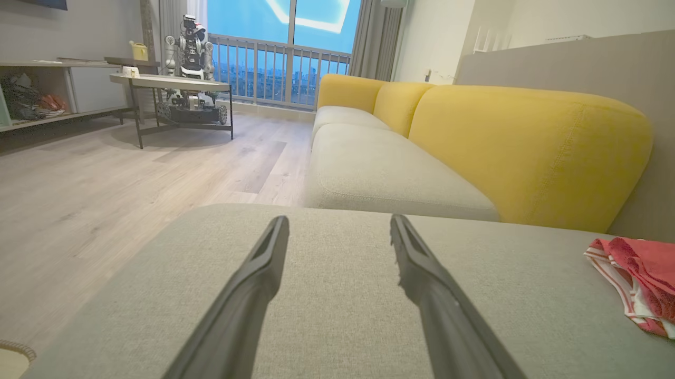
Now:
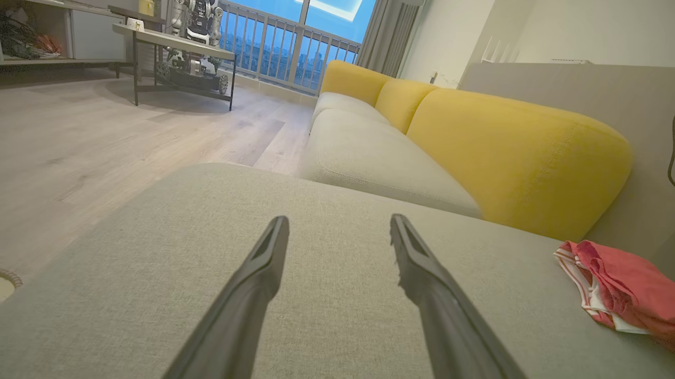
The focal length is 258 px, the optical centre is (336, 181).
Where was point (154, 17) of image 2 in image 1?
[149, 61]
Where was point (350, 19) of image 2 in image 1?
[337, 30]
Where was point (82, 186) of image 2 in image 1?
[94, 239]
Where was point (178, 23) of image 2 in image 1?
[172, 63]
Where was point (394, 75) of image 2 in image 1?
[388, 79]
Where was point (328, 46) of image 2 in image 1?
[319, 61]
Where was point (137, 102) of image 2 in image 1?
[142, 145]
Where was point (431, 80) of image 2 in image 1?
[426, 78]
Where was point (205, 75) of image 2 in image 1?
[205, 108]
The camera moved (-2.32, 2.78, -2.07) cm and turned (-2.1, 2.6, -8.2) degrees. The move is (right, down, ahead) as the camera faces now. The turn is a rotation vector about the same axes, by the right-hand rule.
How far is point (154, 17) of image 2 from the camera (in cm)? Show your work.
In image 1: (149, 61)
Lens distortion: too large to triangulate
Depth ≈ 198.8 cm
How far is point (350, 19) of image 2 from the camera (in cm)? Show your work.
In image 1: (337, 30)
Lens distortion: small
Without the rotation = (337, 30) rotated by (2.1, -2.6, 8.2) degrees = (348, 18)
Disparity in x = 348 - 350 = -2 px, too small to triangulate
Depth ≈ 294.8 cm
